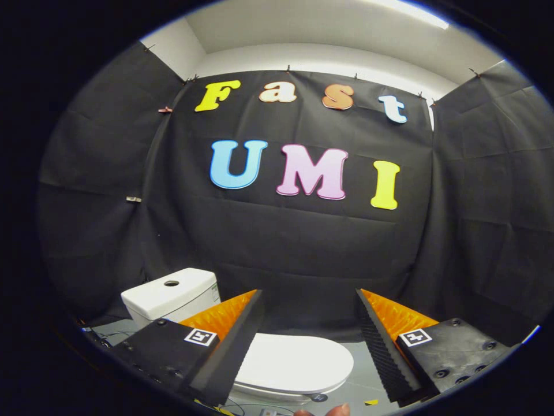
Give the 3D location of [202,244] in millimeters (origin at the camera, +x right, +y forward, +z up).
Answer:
(-427, 989, -222)

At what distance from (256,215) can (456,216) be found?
3.450 feet

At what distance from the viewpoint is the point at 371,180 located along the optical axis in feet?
2.972

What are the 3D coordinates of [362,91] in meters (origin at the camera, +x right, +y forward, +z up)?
(0.526, 0.958, 0.931)

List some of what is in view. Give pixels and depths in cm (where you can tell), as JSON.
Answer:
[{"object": "white ceiling", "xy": [307, 29]}, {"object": "grey floor", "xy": [368, 370]}, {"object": "black cloth wall", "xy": [296, 254], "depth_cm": 92.4}, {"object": "person", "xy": [342, 411]}]

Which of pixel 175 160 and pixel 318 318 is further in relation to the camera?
pixel 175 160

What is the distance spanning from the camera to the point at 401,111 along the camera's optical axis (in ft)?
2.961

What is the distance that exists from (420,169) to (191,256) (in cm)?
147.7

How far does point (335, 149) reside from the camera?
948 millimetres

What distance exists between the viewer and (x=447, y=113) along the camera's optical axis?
0.683 m

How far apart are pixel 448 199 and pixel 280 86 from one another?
52.26 inches

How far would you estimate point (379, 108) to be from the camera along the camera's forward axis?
93.0 cm

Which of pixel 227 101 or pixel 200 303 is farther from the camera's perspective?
pixel 227 101

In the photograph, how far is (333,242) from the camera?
35.64 inches

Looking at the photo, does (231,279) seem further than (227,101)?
No

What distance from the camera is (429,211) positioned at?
832mm

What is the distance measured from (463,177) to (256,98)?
1.345 m

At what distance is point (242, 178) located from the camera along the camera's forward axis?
0.987m
